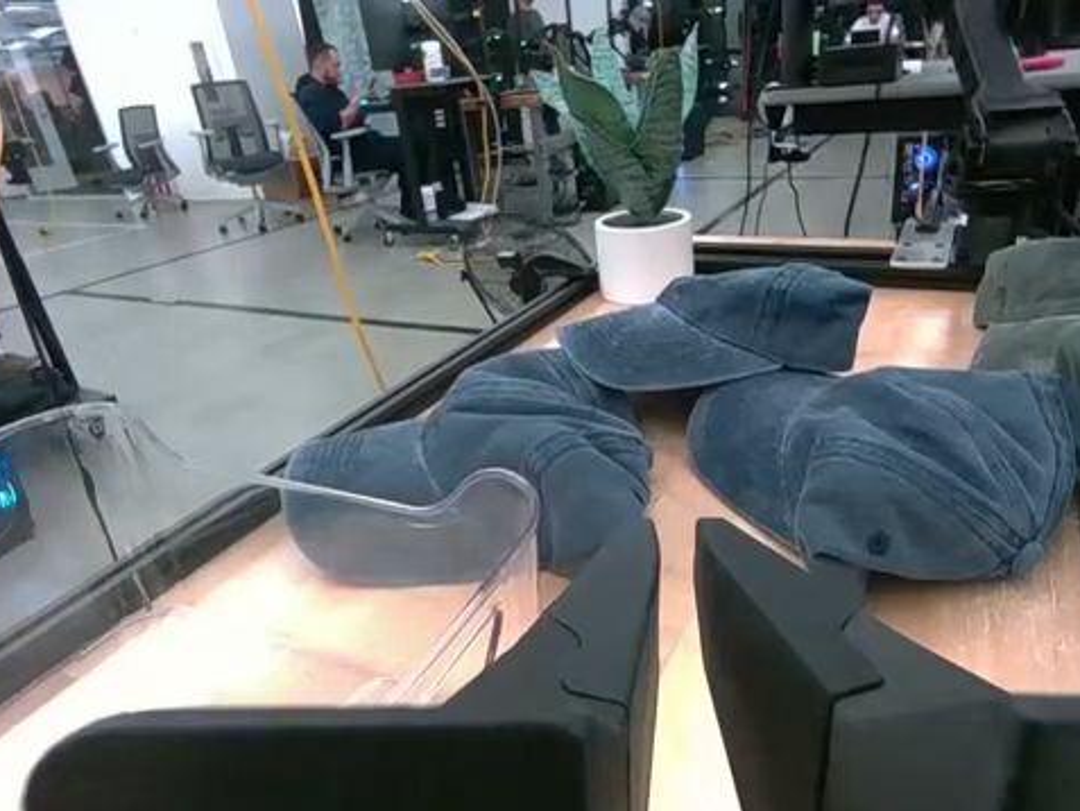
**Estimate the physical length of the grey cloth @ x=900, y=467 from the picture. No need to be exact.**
Around 185 millimeters.

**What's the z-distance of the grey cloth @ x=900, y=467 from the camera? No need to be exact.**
Around 305 millimeters.

